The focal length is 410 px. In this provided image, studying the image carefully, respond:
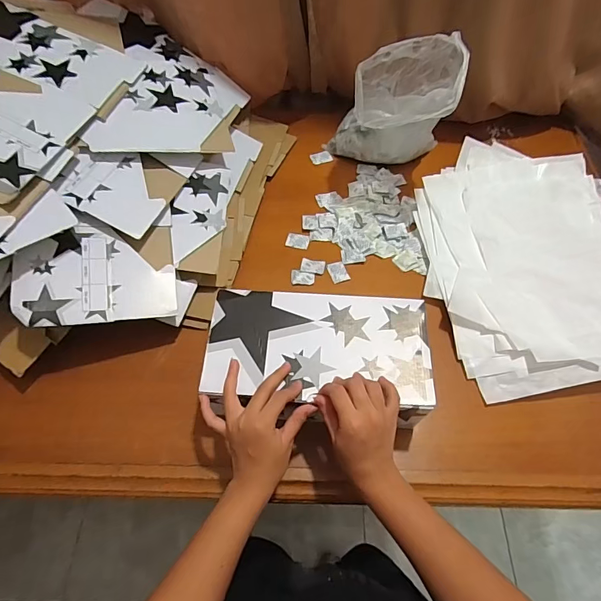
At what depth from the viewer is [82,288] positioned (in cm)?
55.5

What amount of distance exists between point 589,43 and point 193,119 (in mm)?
719

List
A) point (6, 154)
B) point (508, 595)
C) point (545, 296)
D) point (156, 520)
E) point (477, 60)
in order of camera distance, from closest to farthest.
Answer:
point (508, 595), point (6, 154), point (545, 296), point (477, 60), point (156, 520)

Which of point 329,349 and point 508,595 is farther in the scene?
point 329,349

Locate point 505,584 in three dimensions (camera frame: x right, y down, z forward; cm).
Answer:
(17.2, 23.7, 34.0)

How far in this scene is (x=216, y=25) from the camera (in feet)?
2.460

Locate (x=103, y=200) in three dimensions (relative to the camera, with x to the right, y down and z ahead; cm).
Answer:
(-28.4, -14.4, 58.6)

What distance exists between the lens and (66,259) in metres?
0.560

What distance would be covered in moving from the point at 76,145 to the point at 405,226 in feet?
1.749

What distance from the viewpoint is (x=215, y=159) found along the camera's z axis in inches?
28.67

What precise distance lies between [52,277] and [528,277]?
2.323ft

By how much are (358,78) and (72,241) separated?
48.9 cm

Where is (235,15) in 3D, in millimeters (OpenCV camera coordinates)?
(-120, -527, 754)

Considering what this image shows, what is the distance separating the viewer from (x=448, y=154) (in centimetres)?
80.8

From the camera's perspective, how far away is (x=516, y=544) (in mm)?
1148

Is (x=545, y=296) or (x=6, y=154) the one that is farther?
(x=545, y=296)

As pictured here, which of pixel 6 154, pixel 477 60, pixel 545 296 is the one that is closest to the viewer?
pixel 6 154

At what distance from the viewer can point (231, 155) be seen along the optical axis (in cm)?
75.7

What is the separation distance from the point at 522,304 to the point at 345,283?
0.273m

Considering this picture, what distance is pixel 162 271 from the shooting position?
1.958 ft

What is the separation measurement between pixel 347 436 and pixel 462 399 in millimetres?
236

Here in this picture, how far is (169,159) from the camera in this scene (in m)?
0.657
